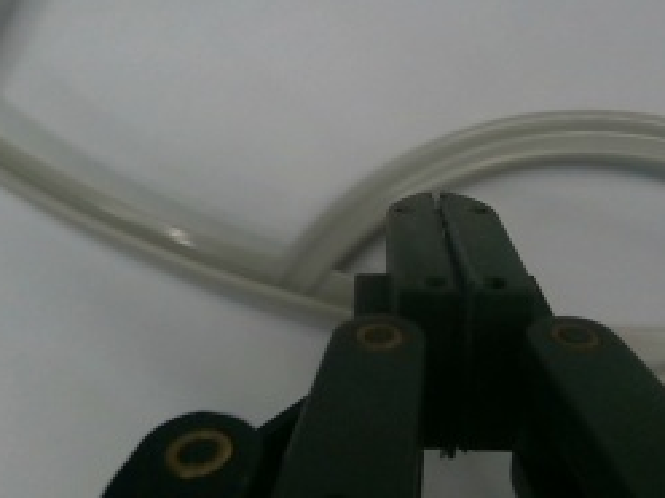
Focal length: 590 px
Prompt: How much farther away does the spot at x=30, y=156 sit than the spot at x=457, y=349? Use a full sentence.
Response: The distance from the camera to the spot at x=30, y=156 exceeds that to the spot at x=457, y=349 by 6.8 centimeters.

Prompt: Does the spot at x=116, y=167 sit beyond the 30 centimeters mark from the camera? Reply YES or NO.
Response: NO

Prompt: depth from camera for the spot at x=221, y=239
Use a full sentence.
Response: Relative to the camera, the spot at x=221, y=239 sits at a depth of 13.2 centimeters.

